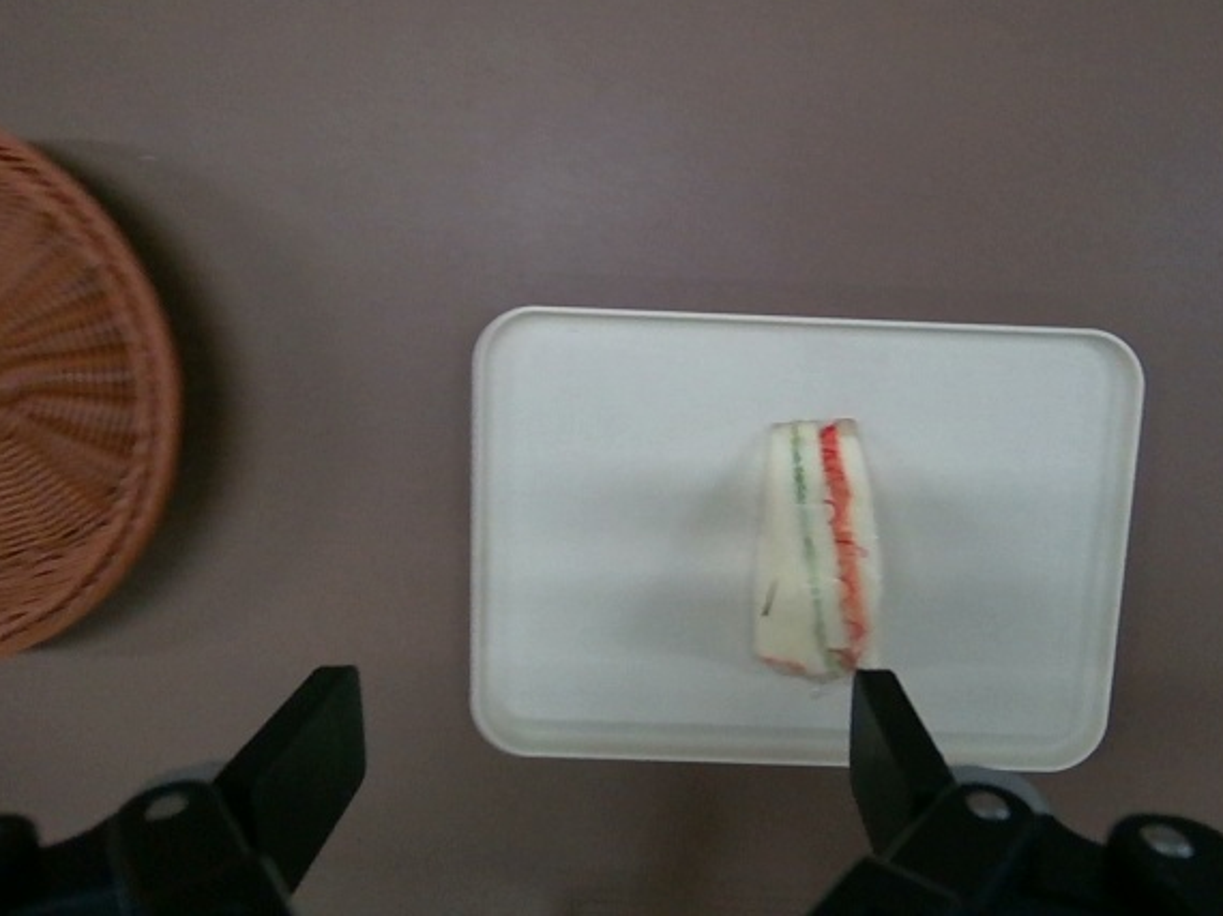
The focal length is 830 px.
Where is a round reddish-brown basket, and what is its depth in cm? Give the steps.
Position in the image: (80, 367)
Edges: (81, 187), (81, 616)
Span in pixels = 616 - 187 = 429 px
Physical span: about 22.0 cm
Distance = focal length * physical span / span in pixels = 830 * 22.0 / 429 = 42.6 cm
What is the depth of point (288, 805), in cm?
12.0
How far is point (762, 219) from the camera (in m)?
0.467
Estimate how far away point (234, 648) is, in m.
0.493
